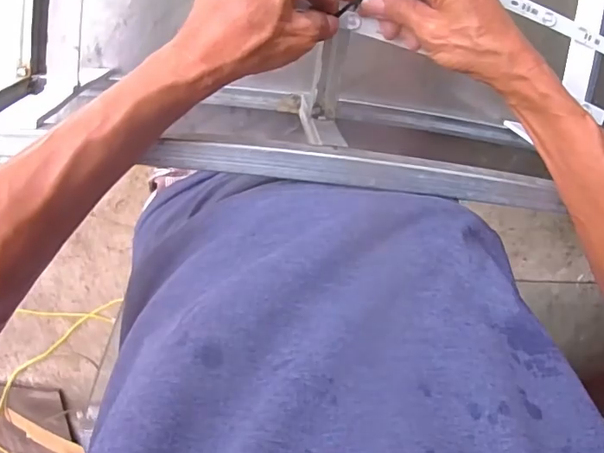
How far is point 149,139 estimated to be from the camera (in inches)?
11.60

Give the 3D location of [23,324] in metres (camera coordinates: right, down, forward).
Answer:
(-0.863, 0.290, 1.463)

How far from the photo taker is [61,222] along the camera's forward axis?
0.911 ft

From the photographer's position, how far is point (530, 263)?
1.526 metres

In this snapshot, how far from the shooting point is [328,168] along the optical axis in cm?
34.2

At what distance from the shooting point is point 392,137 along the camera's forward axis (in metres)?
0.543

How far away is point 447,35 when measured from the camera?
325 mm

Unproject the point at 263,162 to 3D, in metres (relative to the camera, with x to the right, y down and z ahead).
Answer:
(-0.024, -0.040, 0.333)

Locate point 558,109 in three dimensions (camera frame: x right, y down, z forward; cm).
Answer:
(16.8, -7.9, 31.5)

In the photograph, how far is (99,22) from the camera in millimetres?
466

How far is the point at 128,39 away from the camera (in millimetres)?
480

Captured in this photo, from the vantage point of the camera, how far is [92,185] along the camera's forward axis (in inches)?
11.11
